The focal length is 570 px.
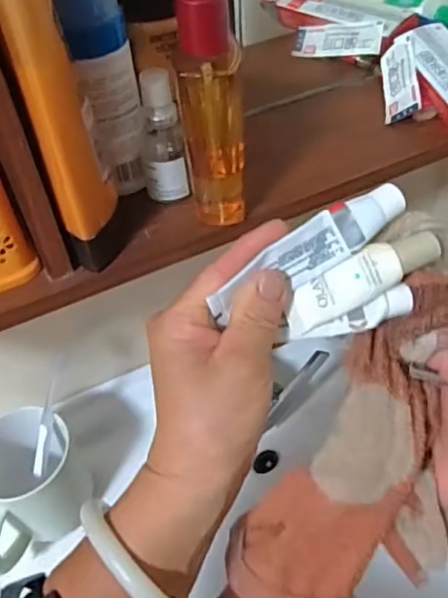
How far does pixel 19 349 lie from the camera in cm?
62.2

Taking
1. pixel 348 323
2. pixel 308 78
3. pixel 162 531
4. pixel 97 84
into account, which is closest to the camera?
pixel 162 531

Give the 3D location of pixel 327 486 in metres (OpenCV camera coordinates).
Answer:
(0.049, 0.088, 0.281)

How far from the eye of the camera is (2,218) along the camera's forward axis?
31.4cm

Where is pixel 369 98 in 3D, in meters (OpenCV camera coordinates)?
(0.119, -0.165, 0.460)

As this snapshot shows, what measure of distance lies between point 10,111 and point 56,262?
9.9 centimetres

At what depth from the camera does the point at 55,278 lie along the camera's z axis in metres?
0.35

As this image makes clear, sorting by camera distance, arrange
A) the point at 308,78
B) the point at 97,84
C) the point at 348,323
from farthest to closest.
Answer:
the point at 308,78 → the point at 97,84 → the point at 348,323

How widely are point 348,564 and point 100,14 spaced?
32.1 cm

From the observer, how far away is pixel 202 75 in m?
0.30

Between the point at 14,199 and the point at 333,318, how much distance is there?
0.18m

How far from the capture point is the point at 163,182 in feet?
1.23

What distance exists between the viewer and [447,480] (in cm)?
30.5

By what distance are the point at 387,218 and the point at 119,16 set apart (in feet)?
0.64

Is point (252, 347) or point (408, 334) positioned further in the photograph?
point (408, 334)

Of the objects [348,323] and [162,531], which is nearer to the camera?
[162,531]

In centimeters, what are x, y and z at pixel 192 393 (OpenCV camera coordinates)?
(-1.4, 4.1, 25.9)

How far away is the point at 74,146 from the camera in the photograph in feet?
0.94

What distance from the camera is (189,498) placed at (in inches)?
10.14

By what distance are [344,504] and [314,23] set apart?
0.42 m

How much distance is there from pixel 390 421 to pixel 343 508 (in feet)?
0.15

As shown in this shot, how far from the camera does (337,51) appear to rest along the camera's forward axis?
0.50 meters
